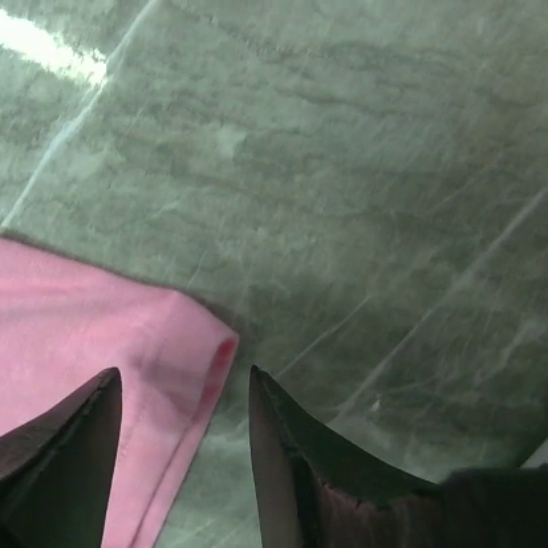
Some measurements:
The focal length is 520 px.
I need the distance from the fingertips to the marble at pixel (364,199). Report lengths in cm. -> 7.1 centimeters
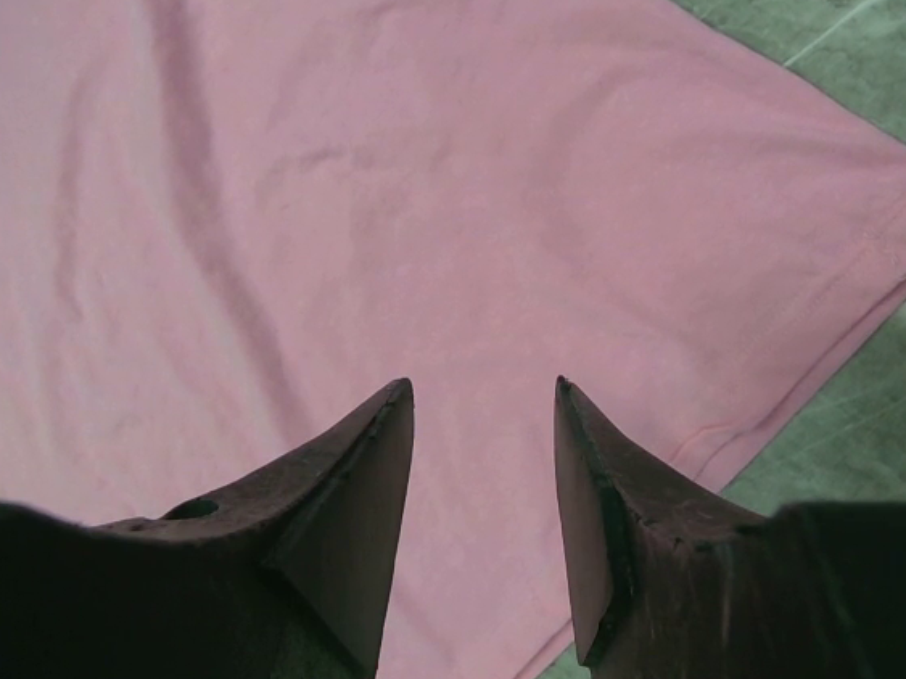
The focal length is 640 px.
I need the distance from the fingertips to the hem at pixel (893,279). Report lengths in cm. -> 16.4 centimeters
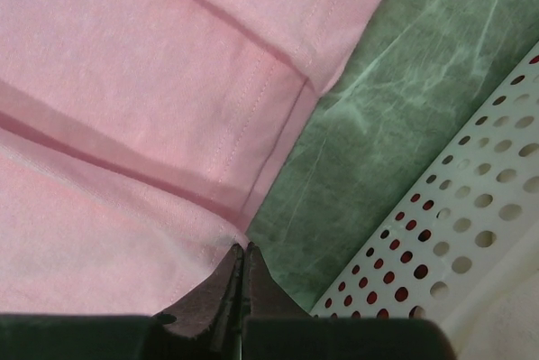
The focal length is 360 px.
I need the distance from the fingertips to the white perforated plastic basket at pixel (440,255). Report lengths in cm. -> 7.6 centimeters
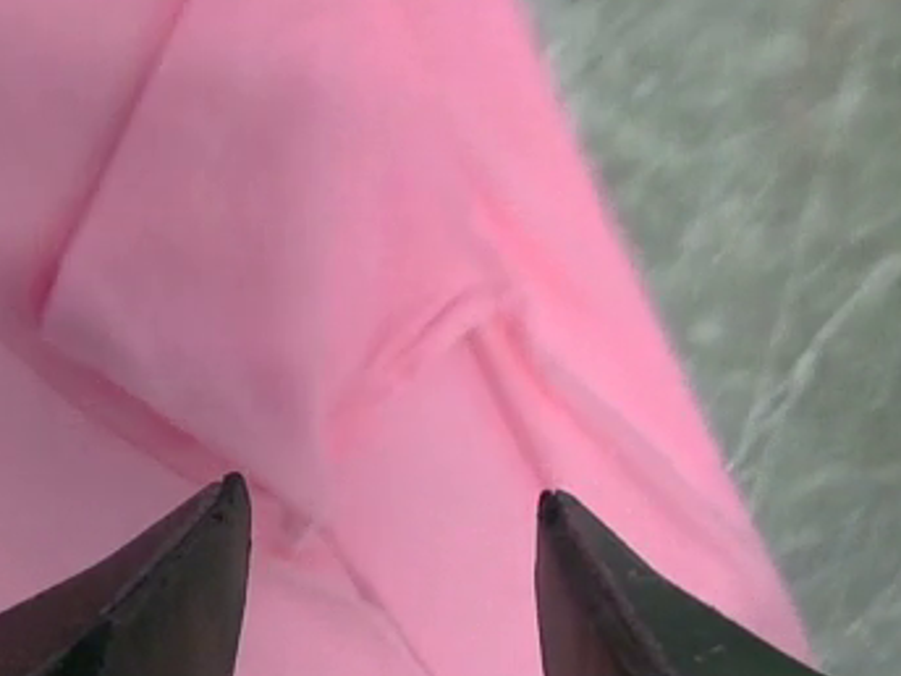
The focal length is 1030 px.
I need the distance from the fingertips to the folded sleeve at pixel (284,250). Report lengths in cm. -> 13.3 centimeters
